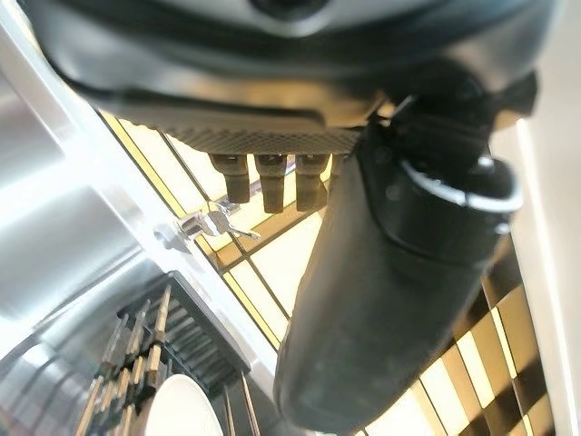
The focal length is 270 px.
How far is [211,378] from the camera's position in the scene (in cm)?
46.9

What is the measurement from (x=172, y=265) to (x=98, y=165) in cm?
16.8

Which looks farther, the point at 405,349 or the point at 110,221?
the point at 110,221

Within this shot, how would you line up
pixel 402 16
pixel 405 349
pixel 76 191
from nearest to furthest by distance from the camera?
pixel 402 16 → pixel 405 349 → pixel 76 191

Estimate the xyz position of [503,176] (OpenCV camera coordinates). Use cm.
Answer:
(3.5, -1.0, 4.9)

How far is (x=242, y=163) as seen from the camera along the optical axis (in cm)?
12.6

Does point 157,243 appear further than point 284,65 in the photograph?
Yes

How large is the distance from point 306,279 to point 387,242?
2.7 centimetres

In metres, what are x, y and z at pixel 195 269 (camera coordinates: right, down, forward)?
(-0.176, 0.063, 0.459)

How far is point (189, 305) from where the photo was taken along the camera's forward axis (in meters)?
0.427

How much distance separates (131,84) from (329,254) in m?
0.051

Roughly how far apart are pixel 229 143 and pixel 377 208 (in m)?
0.048

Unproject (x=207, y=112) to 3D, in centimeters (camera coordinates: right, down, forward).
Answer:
(-2.0, -2.5, 6.0)

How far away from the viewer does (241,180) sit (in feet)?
0.455

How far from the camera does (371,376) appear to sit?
0.235 ft

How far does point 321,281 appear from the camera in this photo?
65 mm

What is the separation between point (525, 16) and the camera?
42mm

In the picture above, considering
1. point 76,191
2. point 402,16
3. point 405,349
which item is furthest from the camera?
point 76,191

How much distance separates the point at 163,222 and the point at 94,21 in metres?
0.419

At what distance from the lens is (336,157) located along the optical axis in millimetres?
94

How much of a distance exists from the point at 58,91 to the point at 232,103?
43.4 cm

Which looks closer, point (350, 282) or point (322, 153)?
point (350, 282)

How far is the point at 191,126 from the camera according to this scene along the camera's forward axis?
0.068m
